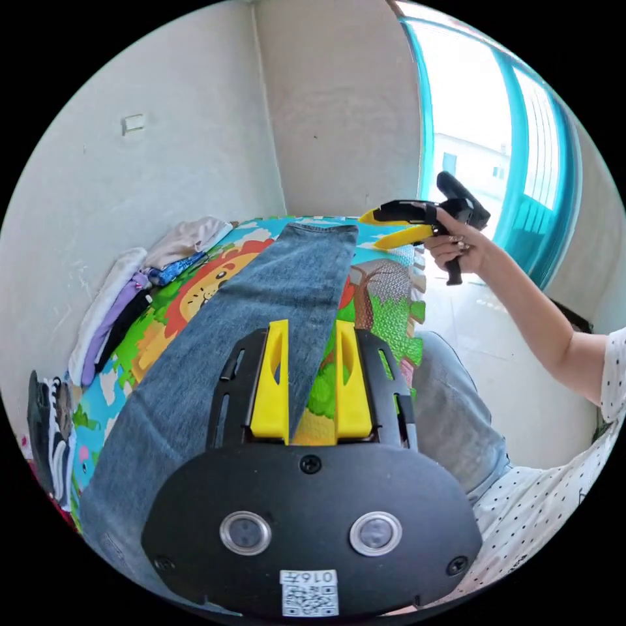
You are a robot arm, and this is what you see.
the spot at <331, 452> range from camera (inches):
2
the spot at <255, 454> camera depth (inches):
2
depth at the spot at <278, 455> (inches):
2
